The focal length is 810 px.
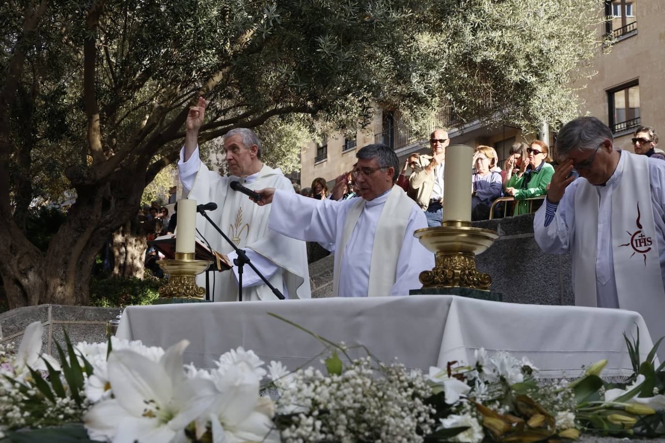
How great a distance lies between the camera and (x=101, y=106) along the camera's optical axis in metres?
13.0

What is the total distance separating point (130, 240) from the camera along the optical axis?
55.8 ft

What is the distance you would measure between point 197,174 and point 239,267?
1793mm

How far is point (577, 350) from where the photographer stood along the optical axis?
2635 millimetres

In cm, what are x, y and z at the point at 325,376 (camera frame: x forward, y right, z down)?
(231, -2, 44)

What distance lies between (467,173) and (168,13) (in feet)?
25.3

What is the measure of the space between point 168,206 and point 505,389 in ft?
124

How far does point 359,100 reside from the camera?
11328 millimetres

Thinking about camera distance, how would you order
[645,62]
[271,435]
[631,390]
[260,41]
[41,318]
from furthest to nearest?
[645,62] → [260,41] → [41,318] → [631,390] → [271,435]

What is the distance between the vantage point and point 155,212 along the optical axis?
55.8ft

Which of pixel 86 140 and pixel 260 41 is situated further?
pixel 86 140

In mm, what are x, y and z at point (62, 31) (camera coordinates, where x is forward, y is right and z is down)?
(11148, -3718, -2614)

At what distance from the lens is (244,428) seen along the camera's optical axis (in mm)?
1471

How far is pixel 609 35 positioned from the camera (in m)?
22.4

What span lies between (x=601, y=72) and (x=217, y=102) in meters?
12.4

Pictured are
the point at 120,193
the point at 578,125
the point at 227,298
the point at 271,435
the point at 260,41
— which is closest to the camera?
the point at 271,435

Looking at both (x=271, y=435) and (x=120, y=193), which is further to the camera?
(x=120, y=193)

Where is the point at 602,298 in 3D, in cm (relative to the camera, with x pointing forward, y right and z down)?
(420, 140, 40)

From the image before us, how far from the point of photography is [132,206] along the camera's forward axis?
12.4 m

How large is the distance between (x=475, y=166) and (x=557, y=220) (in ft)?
18.8

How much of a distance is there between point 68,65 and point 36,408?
1148 cm

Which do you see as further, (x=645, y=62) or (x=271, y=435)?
(x=645, y=62)

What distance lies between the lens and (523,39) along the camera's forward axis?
14453 mm
